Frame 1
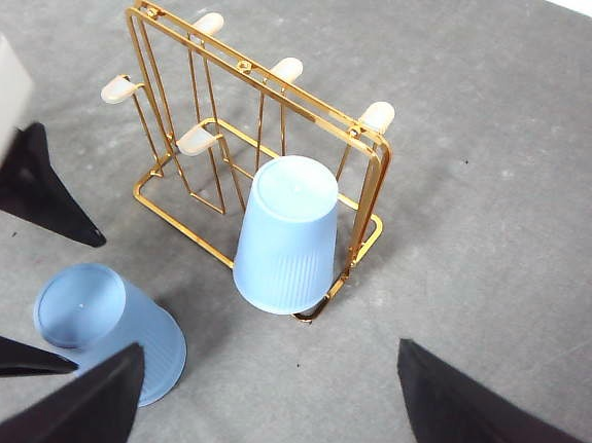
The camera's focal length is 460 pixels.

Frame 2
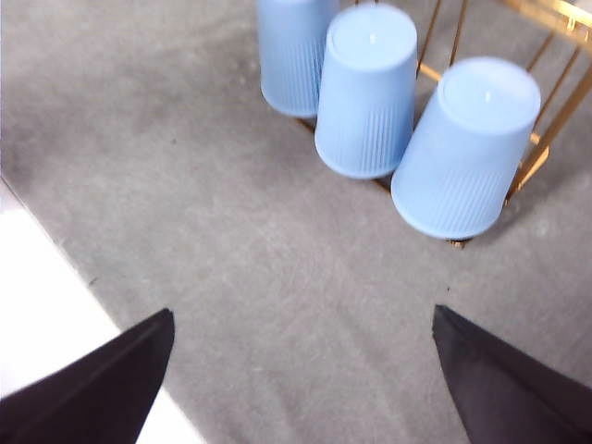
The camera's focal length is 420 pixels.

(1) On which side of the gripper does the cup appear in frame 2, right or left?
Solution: right
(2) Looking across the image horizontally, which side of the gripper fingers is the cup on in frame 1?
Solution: left
